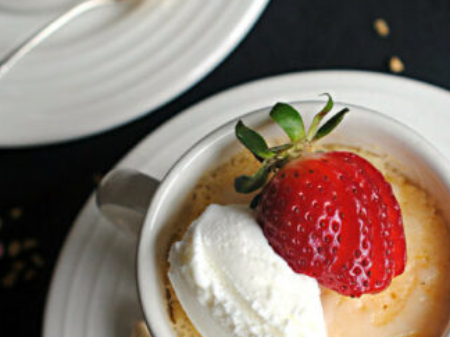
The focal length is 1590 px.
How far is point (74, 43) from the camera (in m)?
0.50
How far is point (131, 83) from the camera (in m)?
0.49
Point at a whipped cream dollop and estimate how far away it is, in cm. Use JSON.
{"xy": [249, 300], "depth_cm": 39.7}
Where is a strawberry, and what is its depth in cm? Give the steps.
Position in the image: (325, 207)
Opposite edges: (240, 122), (385, 287)
Size in the image = √((385 - 240)² + (287 - 122)²) = 220 px
Actual size ≈ 5.5 cm
Depth = focal length × actual size / size in the image = 1590 × 5.5 / 220 = 39.8 cm
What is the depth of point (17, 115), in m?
0.50
